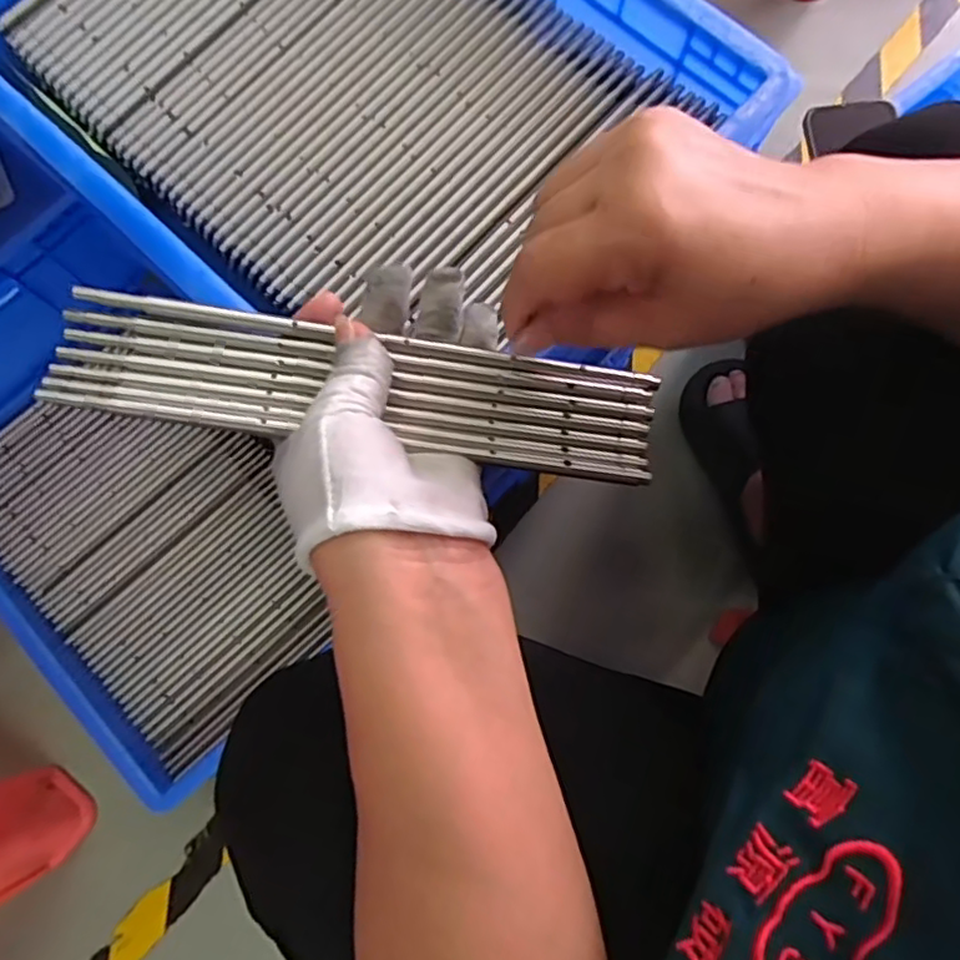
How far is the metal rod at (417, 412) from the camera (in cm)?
29.1
